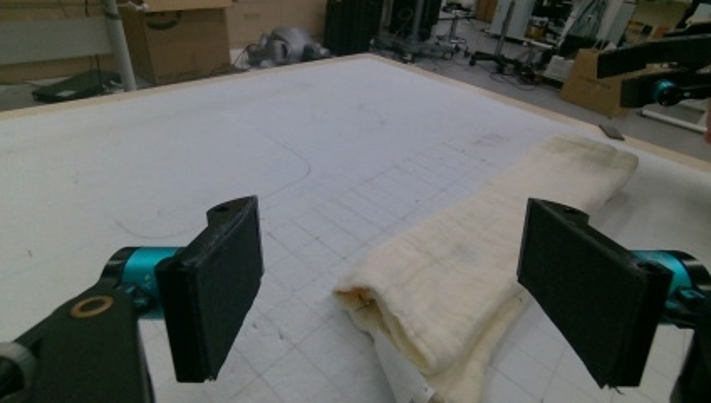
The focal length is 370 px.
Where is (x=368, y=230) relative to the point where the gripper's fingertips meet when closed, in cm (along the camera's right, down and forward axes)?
(-0.1, 1.2, 13.1)

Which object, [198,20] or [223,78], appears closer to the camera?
[223,78]

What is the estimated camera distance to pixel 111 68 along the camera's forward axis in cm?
205.6

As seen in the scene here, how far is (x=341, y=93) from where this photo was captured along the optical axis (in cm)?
45.8

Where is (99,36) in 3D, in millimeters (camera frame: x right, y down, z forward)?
(-1130, -730, 1592)

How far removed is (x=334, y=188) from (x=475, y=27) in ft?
15.725

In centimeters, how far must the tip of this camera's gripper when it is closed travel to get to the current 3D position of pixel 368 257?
8.5

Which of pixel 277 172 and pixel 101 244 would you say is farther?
pixel 277 172

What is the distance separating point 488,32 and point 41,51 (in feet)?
13.586

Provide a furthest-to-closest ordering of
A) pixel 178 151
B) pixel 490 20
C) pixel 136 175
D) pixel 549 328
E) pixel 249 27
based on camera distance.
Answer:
1. pixel 490 20
2. pixel 249 27
3. pixel 178 151
4. pixel 136 175
5. pixel 549 328

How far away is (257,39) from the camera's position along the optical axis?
2.919 meters

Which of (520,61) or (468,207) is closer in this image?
(468,207)

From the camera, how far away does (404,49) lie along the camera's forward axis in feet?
11.527

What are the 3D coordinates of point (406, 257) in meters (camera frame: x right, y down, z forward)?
(0.028, 0.031, 0.200)

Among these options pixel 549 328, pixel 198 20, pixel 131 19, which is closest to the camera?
pixel 549 328

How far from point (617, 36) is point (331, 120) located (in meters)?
3.756

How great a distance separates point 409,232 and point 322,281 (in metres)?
0.059

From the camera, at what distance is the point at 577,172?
1.001ft

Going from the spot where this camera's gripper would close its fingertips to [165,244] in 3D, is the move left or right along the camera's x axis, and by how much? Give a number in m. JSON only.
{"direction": "left", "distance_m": 0.122}

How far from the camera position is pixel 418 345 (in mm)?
151

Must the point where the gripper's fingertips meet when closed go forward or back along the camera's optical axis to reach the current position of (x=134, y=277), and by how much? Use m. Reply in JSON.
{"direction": "back", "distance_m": 0.039}

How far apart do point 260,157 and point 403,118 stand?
18.1 cm

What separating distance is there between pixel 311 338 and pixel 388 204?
126 mm

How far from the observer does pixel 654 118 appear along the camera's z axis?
291.9cm

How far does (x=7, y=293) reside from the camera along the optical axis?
0.176m

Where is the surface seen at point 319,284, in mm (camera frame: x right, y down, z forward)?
(-20, 46, 202)

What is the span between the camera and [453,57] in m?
3.642
